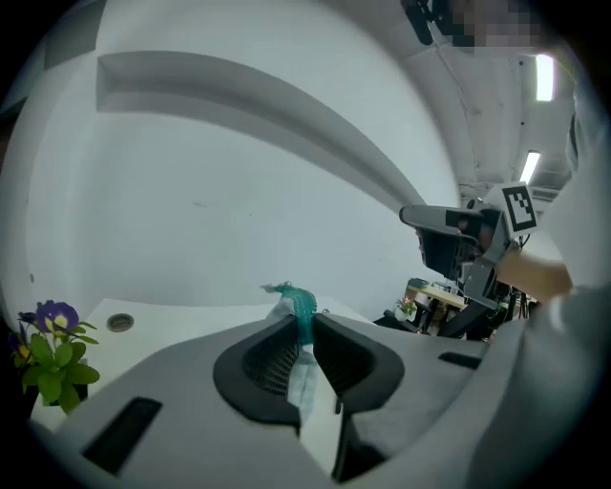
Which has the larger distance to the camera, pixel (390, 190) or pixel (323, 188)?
Pixel (390, 190).
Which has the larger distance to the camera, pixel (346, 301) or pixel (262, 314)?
Pixel (346, 301).
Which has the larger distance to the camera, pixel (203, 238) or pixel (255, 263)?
Pixel (255, 263).
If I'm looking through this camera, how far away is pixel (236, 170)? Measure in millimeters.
That's 446 mm.
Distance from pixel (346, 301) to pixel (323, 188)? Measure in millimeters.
Approximately 652 mm.
